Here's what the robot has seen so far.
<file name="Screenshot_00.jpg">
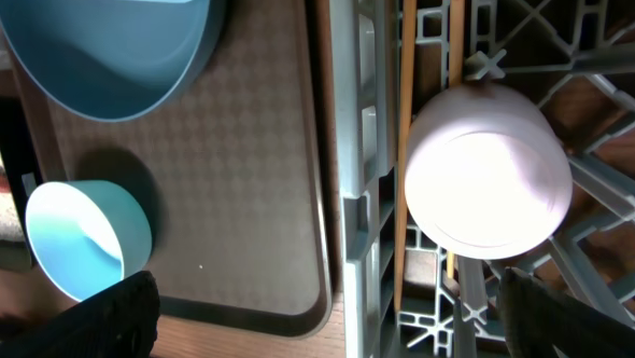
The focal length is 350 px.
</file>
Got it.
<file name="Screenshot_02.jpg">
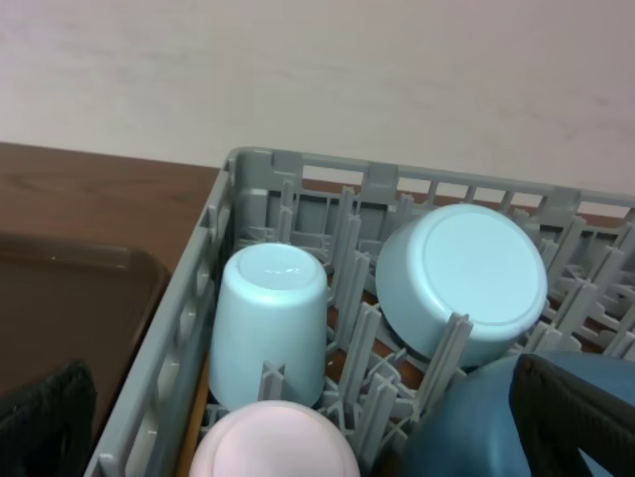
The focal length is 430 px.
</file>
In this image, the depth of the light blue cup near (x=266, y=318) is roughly 21.7 centimeters.
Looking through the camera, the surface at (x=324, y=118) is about 57.7 centimeters away.
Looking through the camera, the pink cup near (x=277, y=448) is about 14.6 centimeters away.
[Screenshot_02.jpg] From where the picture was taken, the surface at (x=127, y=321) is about 32.3 centimeters away.
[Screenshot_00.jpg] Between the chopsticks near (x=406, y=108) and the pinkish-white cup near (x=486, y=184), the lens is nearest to the pinkish-white cup.
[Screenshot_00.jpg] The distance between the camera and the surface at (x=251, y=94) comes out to 26.4 centimeters.
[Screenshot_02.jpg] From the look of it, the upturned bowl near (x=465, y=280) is 28.5 centimeters from the camera.
